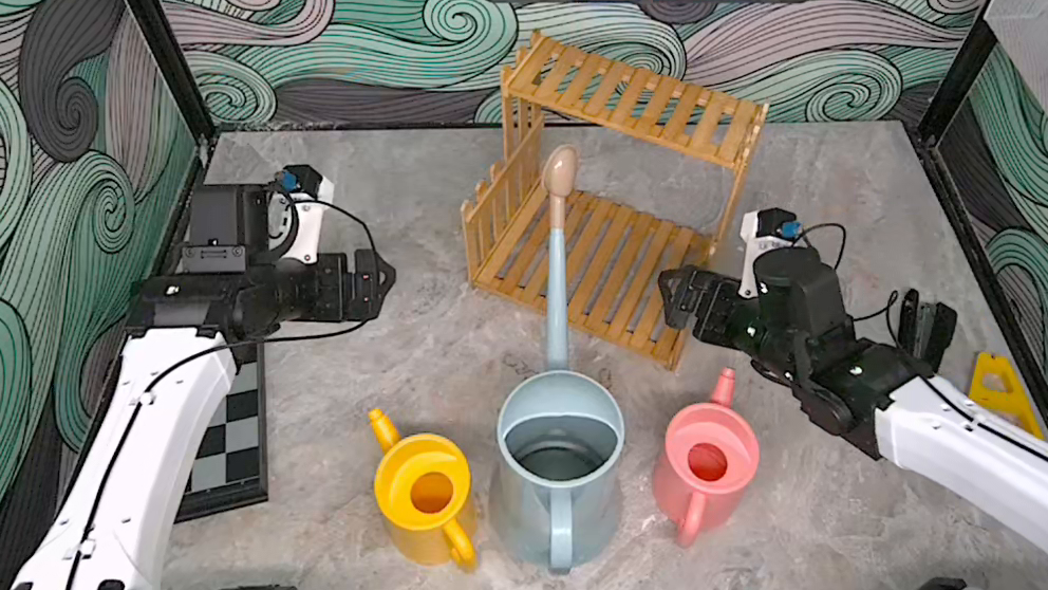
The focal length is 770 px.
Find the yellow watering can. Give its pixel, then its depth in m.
(424, 481), 0.764 m
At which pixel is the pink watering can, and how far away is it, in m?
(707, 456), 0.795 m
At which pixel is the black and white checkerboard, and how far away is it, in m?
(231, 469), 0.847 m
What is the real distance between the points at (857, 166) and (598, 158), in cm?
40.0
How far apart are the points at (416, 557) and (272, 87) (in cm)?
74.9
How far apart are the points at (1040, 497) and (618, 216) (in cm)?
67.0
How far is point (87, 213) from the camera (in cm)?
96.8
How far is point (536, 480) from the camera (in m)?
0.672
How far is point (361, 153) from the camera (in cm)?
120.9
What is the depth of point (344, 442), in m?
0.904
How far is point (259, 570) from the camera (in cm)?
81.4
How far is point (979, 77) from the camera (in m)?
1.159
